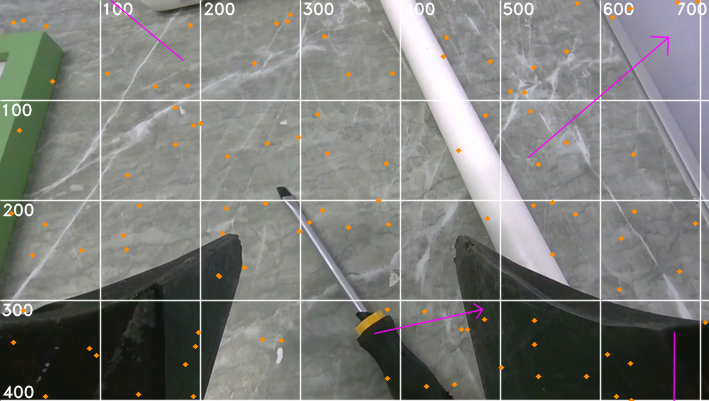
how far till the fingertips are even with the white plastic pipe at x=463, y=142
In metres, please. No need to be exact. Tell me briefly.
Still 0.09 metres.
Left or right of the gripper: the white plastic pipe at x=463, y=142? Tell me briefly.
Right, no doubt.
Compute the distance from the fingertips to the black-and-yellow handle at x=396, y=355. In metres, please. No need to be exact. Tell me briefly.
Approximately 0.07 metres.
